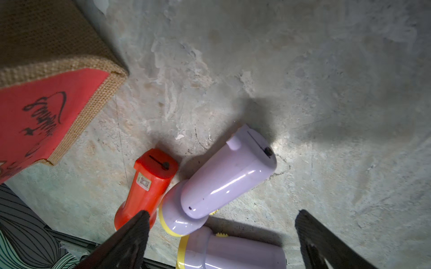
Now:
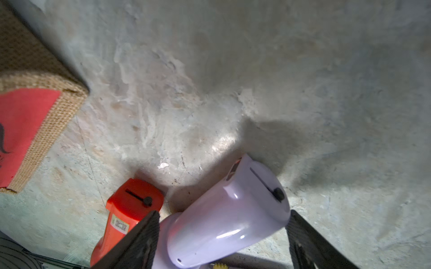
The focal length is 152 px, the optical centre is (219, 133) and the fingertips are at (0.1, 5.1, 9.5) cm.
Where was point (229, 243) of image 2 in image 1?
[229, 189]
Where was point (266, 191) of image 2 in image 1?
[259, 149]
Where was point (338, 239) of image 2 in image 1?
[321, 205]
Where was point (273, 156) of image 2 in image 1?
[266, 126]
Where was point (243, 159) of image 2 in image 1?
[242, 126]
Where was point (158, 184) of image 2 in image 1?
[174, 154]
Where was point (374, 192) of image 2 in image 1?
[346, 157]
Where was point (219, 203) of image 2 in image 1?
[223, 156]
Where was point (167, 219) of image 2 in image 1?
[179, 184]
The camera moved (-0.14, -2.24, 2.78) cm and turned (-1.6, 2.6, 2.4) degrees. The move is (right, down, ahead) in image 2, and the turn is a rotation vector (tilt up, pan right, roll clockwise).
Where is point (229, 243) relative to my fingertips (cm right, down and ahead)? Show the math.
Match in image 1: (229, 189)
Lens distortion: small
With the camera's turn undone = (229, 189) rotated by (1.6, -2.6, -2.4) degrees = (224, 184)
Shift in y = 184 - 243 = -59 px
Pixels from centre = 184 - 133 = 51 px
Depth = (focal length * move down - pixels from centre * move ahead) / shift = (152 * (-2.24) - 51 * 2.78) / (-59) = (-340.48 - 141.78) / (-59) = -482.26 / (-59) = 8.2 cm
Right of the camera ≈ 0.5 cm
Down from the camera ≈ 5.6 cm
Offset = (right, down, depth) - fingertips = (0.5, 5.6, 8.2) - (0.1, 5.1, 9.5) = (0.4, 0.5, -1.3) cm
Would closing now pinch that exact spot? yes
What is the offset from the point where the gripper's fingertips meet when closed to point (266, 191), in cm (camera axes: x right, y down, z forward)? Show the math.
Match in image 1: (259, 149)
Lens distortion: small
With the camera's turn undone = (259, 149) rotated by (1.6, -2.6, -2.4) degrees = (252, 143)
Shift in y = 143 - 191 = -48 px
Pixels from centre = 143 - 133 = 10 px
Depth = (focal length * move down - pixels from centre * move ahead) / shift = (152 * (-2.24) - 10 * 2.78) / (-48) = (-340.48 - 27.8) / (-48) = -368.28 / (-48) = 7.7 cm
Right of the camera = (x - centre x) * depth / focal length = (266 - 219) * 7.7 / 152 = 2.4 cm
Down from the camera = (y - centre y) * depth / focal length = (191 - 133) * 7.7 / 152 = 2.9 cm
Offset = (right, down, depth) - fingertips = (2.4, 2.9, 7.7) - (0.1, 5.1, 9.5) = (2.3, -2.2, -1.8) cm
Would closing now pinch that exact spot? no
